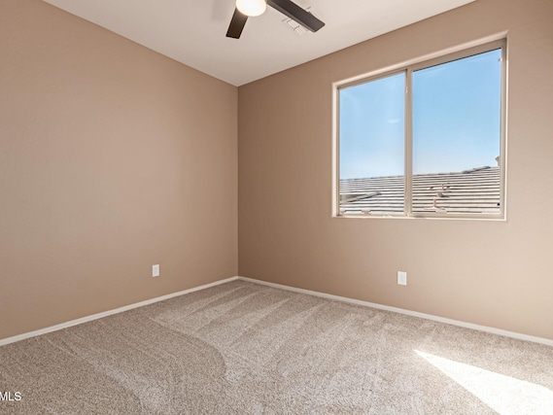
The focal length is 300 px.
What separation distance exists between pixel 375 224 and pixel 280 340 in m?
1.43

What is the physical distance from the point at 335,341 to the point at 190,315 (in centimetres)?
129

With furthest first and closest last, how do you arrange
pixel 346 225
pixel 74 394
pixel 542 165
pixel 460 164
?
pixel 346 225 > pixel 460 164 > pixel 542 165 > pixel 74 394

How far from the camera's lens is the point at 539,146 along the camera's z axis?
2172 mm

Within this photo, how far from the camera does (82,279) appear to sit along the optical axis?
246 centimetres

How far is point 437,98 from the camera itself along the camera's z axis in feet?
8.77

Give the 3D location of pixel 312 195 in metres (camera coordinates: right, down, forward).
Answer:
(0.39, -0.13, 3.31)

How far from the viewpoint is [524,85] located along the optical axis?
2.22 m

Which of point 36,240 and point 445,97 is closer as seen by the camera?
point 36,240

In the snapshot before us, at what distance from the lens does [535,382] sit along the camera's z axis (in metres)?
1.73

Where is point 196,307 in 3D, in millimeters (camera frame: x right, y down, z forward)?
(-775, 970, 2856)

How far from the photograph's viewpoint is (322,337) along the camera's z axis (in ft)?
7.37

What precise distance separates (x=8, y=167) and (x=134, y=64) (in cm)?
145

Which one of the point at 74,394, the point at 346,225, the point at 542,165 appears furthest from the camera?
the point at 346,225

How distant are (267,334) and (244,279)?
66.6 inches

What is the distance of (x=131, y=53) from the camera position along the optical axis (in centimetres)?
280

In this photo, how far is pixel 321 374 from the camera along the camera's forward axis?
1757 mm

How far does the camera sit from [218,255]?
12.3 ft

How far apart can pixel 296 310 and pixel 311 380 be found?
1.12 metres

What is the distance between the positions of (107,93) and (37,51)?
547mm

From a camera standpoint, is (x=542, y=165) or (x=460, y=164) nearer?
(x=542, y=165)

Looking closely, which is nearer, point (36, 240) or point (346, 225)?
point (36, 240)

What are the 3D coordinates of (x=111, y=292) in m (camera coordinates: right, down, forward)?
(-1.51, 0.77, 2.66)
